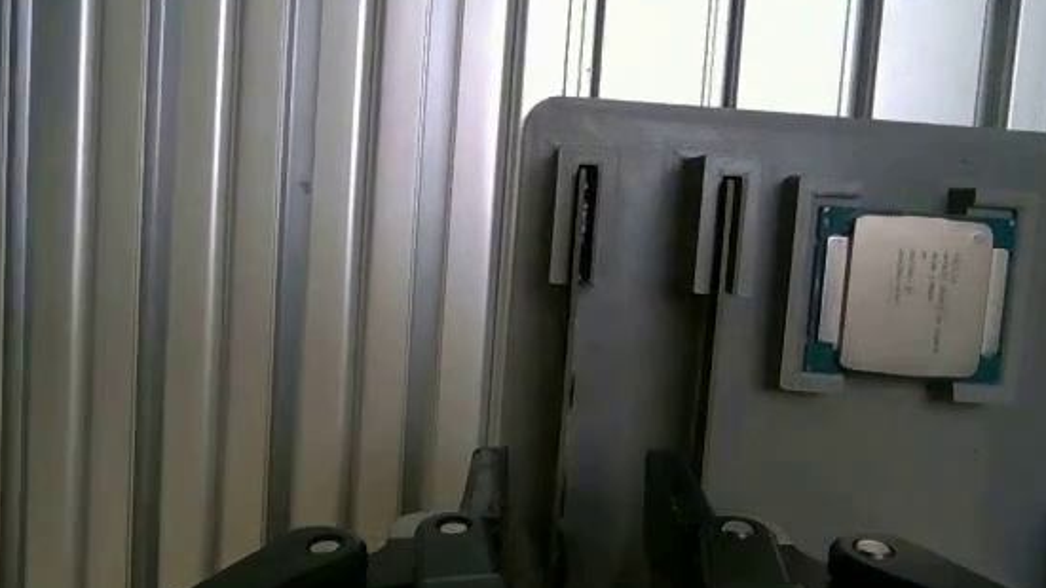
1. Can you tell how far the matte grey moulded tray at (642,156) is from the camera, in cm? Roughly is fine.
21 centimeters
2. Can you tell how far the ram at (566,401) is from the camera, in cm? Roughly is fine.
21 centimeters
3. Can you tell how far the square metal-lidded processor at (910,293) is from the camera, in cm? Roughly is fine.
20 centimeters
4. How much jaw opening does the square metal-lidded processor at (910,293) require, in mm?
38 millimeters
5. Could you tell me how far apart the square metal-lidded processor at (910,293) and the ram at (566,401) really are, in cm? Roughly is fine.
10 centimeters
